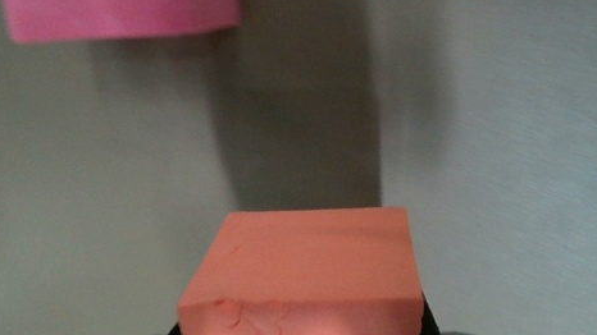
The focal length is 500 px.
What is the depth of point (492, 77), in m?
0.197
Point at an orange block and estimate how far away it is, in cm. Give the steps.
Location: (304, 304)
Opposite edges: (179, 317), (420, 317)
Apparent span = 420 − 179 = 241 px
Actual span ≈ 5.7 cm
Depth = focal length × actual span / apparent span = 500 × 5.7 / 241 = 11.8 cm
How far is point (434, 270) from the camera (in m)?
0.223
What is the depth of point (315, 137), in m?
0.217
